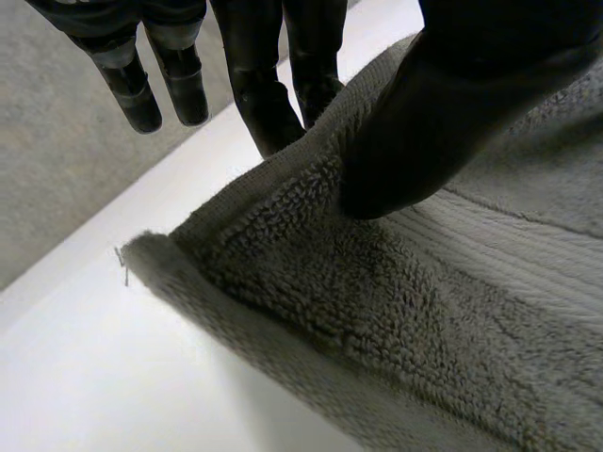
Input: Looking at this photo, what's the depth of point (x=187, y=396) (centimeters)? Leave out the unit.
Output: 24.8
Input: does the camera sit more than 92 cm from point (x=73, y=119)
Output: no
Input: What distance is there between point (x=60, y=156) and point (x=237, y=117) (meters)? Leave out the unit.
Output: 0.265
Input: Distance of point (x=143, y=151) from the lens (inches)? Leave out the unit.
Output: 23.4
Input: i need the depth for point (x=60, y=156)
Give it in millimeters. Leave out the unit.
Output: 533
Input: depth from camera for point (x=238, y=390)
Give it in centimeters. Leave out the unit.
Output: 23.4
